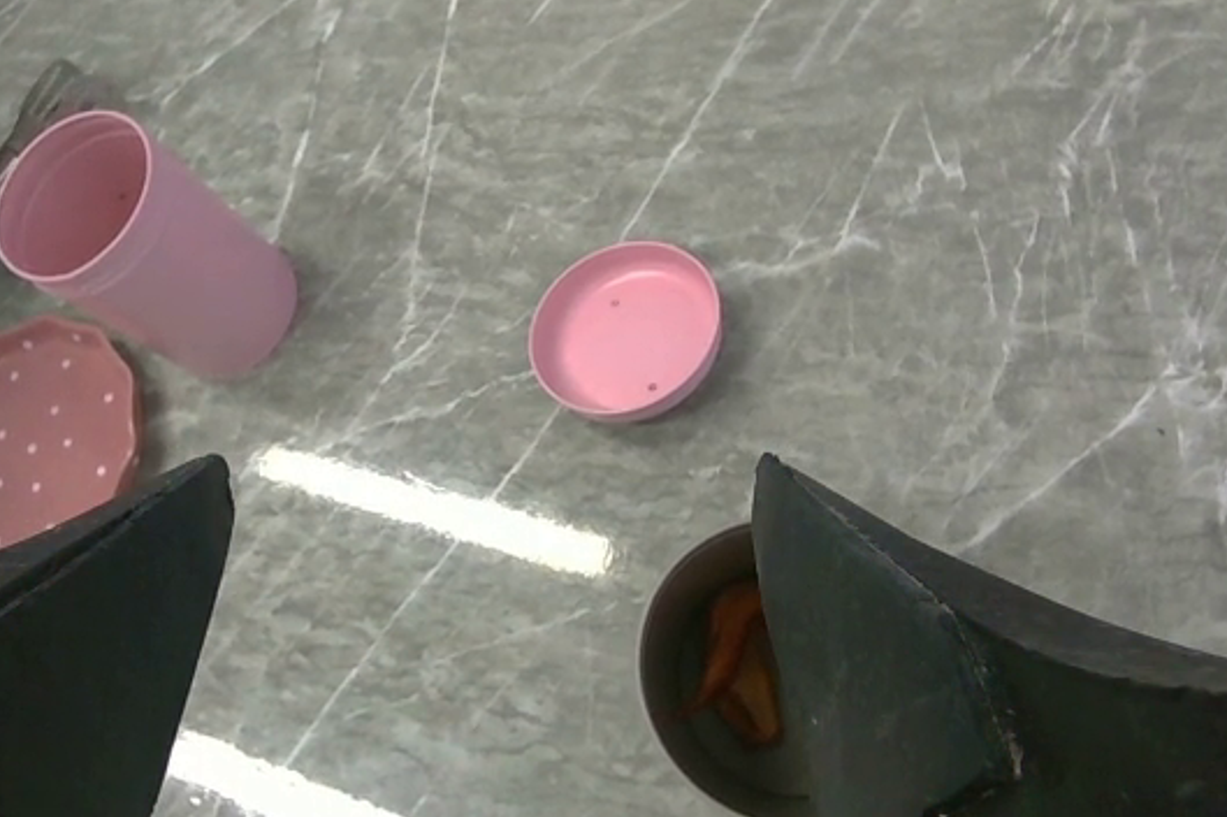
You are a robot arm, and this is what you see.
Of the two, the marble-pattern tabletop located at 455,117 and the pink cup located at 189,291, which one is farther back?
the marble-pattern tabletop

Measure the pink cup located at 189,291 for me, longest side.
7.3 inches

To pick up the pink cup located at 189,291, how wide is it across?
3.9 inches

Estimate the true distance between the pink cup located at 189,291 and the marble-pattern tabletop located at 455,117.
8.9 inches

